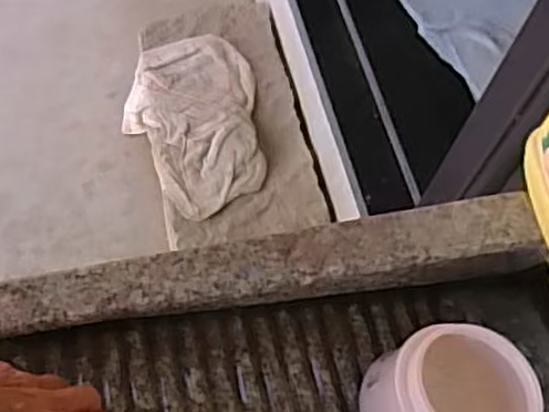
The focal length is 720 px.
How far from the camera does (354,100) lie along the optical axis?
50.06 inches

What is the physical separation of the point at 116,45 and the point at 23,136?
0.288 meters

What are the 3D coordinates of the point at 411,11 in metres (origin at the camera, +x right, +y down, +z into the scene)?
(0.231, -0.338, 1.328)

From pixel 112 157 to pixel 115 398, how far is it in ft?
3.157

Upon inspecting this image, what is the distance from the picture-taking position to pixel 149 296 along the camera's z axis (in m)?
0.480

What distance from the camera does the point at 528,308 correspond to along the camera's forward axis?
2.074ft

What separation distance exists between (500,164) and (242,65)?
32.22 inches

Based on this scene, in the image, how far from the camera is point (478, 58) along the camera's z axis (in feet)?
4.211

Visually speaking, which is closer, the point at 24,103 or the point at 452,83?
the point at 452,83

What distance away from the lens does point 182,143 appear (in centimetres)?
129.5

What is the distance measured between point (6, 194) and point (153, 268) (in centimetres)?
102.3

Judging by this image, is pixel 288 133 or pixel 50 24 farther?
pixel 50 24

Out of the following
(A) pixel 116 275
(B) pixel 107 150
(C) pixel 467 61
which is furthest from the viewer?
(B) pixel 107 150

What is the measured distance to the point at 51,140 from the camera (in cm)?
141.9

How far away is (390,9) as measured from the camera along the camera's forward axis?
1.357m

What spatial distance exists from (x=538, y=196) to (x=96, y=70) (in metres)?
1.162

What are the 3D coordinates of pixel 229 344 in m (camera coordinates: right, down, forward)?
(-0.035, 0.105, 0.543)

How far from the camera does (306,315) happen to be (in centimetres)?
57.0

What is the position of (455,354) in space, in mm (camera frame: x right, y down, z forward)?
(131, 111, 563)

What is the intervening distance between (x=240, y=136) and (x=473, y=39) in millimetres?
418

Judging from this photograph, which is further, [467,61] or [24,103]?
[24,103]

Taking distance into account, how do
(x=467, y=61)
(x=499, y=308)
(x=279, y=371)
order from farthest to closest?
(x=467, y=61) > (x=499, y=308) > (x=279, y=371)

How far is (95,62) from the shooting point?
4.955 ft
